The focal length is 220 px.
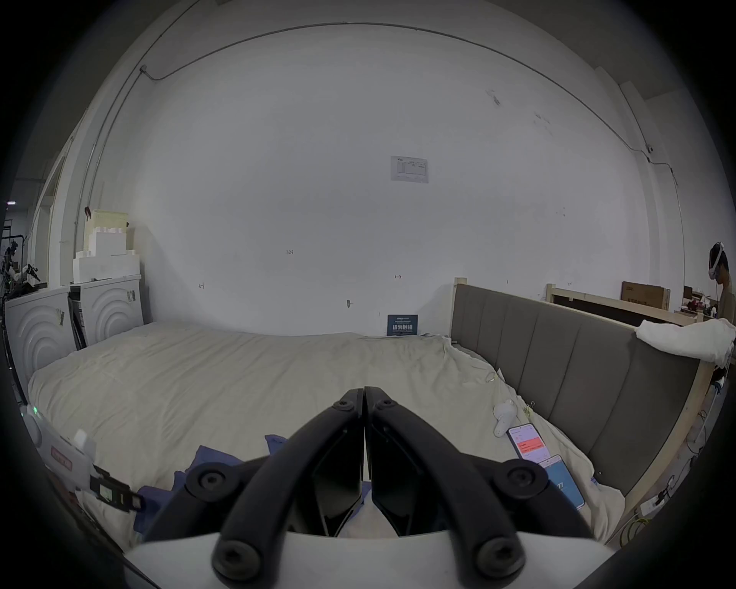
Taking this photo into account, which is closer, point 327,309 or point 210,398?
point 210,398

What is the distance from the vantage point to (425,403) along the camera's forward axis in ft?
1.817

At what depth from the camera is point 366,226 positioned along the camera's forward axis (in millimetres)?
1154

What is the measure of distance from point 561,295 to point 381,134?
62.45 inches

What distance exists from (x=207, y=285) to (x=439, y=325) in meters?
1.469

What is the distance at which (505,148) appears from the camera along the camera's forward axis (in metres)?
1.096

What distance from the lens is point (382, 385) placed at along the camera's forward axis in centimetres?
66.0

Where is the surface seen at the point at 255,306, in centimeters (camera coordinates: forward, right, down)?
(117.9, -66.6, 6.5)

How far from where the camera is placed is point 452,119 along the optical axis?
106.4 centimetres

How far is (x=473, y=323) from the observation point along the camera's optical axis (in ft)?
2.877

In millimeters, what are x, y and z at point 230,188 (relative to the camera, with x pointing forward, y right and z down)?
(1073, -857, -662)

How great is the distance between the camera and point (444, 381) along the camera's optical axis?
663 mm

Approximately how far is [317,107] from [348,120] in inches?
9.27

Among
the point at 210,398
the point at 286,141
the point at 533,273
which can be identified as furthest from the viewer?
the point at 533,273

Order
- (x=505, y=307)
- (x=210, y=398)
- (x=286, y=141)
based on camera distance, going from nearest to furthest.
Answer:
(x=210, y=398)
(x=505, y=307)
(x=286, y=141)

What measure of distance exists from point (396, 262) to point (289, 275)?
60.4 cm

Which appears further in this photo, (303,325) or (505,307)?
(303,325)

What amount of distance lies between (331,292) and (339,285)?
6.2 cm

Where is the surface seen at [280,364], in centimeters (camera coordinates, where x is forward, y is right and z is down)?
(78.4, -34.4, 27.0)

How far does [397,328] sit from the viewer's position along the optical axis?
1237 mm

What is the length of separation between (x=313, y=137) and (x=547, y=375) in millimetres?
1537

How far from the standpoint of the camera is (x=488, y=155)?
3.630 feet

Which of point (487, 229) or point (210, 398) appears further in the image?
point (487, 229)
